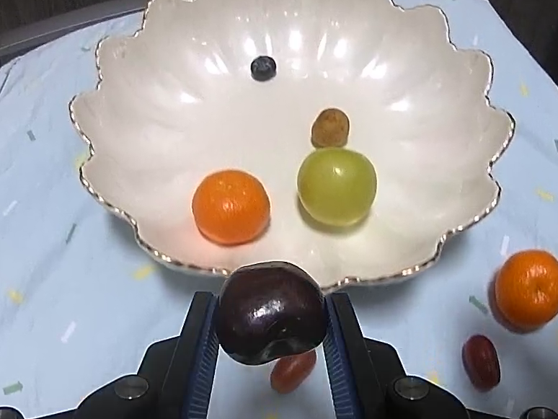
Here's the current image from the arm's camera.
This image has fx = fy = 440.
[request] ok so the white scalloped bowl at (x=176, y=107) and the dark cherry at (x=269, y=313), which one is further away from the camera in this shot
a. the dark cherry
b. the white scalloped bowl
[reply] b
[request] Tell me the width of the green fruit at (x=337, y=179) in the real world.
a. 82 mm
b. 47 mm
[reply] b
[request] How wide does the orange at (x=229, y=202) measure?
a. 22 mm
b. 46 mm
c. 95 mm
d. 196 mm
[reply] b
[request] how far the dark cherry at (x=269, y=313) from the orange at (x=229, y=202)
a. 689 mm
b. 1472 mm
c. 323 mm
d. 151 mm
[reply] d
